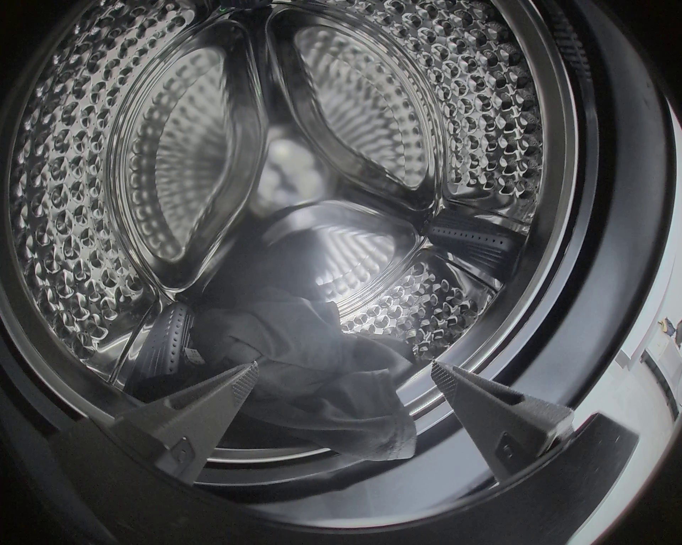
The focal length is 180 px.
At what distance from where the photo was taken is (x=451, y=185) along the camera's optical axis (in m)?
0.258

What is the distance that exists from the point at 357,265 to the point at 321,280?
2.74 inches

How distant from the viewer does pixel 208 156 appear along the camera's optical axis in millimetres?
161

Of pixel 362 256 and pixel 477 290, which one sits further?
pixel 362 256

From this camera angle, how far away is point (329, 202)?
228 millimetres

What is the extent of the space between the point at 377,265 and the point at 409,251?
0.065 m

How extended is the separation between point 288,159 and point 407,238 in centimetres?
23.0

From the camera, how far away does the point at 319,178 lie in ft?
0.683

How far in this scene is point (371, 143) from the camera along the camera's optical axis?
8.57 inches

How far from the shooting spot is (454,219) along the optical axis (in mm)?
248

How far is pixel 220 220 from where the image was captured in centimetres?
19.6

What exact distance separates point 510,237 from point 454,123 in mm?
178

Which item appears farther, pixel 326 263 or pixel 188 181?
pixel 326 263

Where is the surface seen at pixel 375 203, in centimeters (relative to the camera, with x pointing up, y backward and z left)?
(10.0, -25.6, -4.9)

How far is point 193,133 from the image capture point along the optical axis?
14.5 centimetres

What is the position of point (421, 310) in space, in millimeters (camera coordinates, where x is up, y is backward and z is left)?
(-58, -260, -119)

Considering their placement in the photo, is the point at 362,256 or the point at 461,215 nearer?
the point at 461,215
